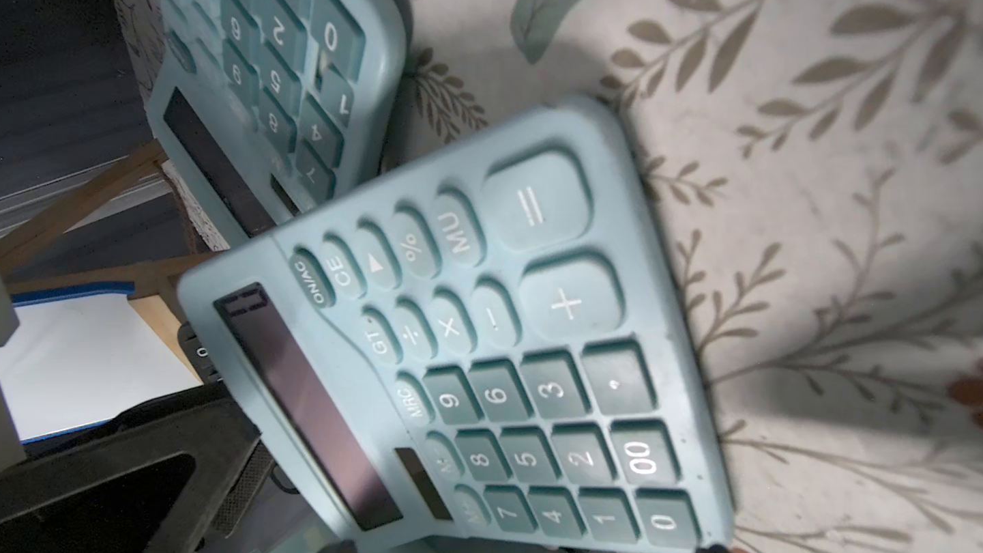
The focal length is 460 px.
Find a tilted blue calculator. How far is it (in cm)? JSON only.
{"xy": [461, 366], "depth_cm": 12.6}
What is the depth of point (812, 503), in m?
0.102
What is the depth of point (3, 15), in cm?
34.5
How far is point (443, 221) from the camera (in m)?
0.103
